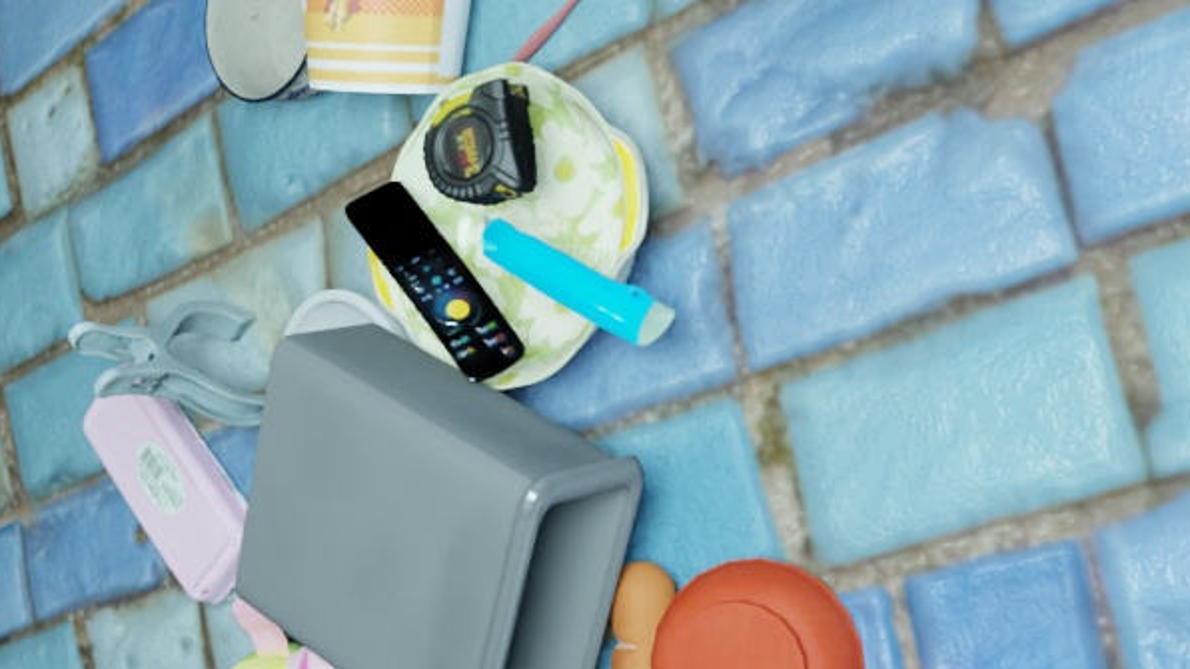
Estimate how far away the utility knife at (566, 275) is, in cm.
102.4
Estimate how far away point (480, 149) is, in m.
1.03
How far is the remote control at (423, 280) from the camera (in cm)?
108.5
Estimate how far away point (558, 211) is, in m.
1.06
